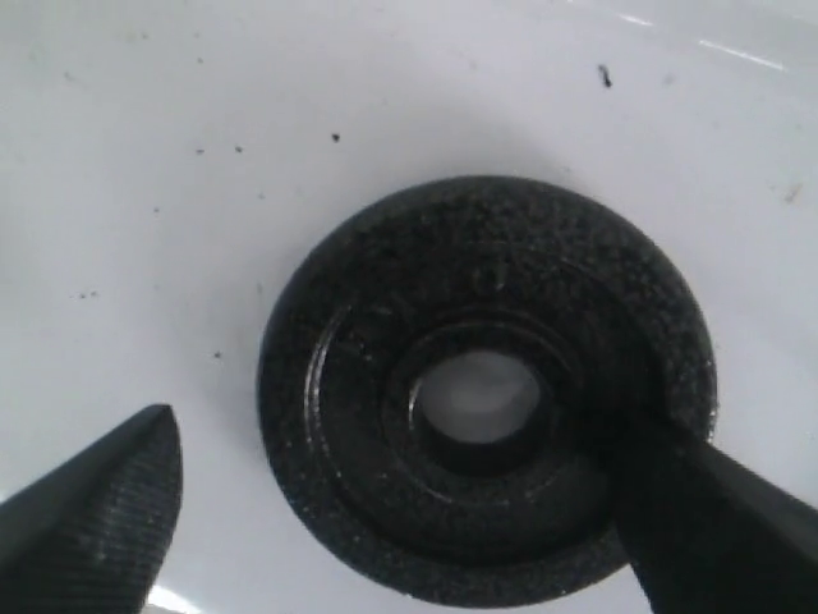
<question>how far do my fingers have to go to hit the black plate at [347, 385], each way
[cm] Tell me briefly.</question>
<answer>The black plate at [347, 385] is 1.1 centimeters left, 1.0 centimeters up and 0.6 centimeters forward.</answer>
